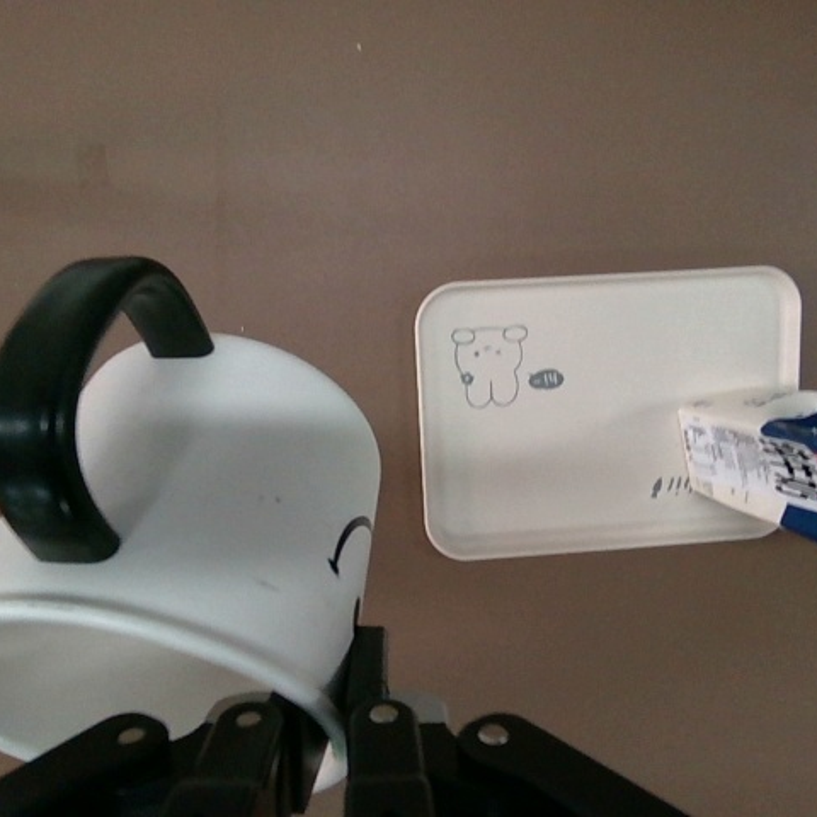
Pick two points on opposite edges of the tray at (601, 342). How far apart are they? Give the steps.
True span ≈ 22.3 cm
Opposite edges: (605, 275), (619, 549)
Span in pixels = sqrt((619 - 605)^2 + (549 - 275)^2) = 274 px
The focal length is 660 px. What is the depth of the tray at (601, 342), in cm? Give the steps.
Distance = focal length * true span / span in pixels = 660 * 22.3 / 274 = 53.7 cm
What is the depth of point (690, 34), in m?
0.495
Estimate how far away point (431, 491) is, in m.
0.529
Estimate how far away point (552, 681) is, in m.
0.559
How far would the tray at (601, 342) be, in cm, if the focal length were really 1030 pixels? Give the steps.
Distance = focal length * true span / span in pixels = 1030 * 22.3 / 274 = 83.8 cm
